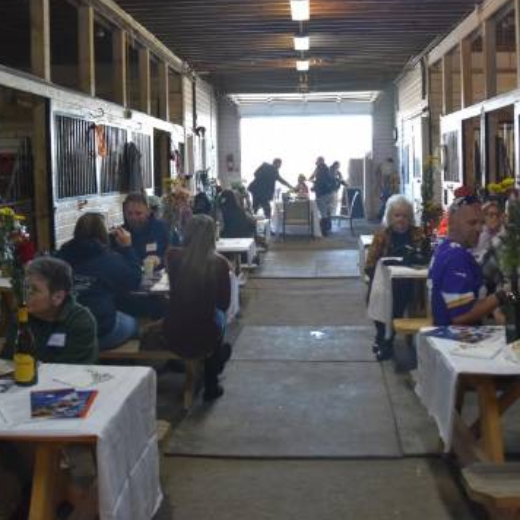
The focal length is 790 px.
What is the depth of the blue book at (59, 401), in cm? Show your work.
Edges: (29, 403), (93, 403)
True span ≈ 23.0 cm
Apparent span = 93 - 29 = 64 px
Distance = focal length * true span / apparent span = 790 * 23.0 / 64 = 283.9 cm
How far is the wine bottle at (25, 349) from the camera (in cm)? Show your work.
Edges: (23, 304), (26, 385)
True span ≈ 32.5 cm
Apparent span = sqrt((26 - 23)^2 + (385 - 304)^2) = 81 px
Distance = focal length * true span / apparent span = 790 * 32.5 / 81 = 317.0 cm
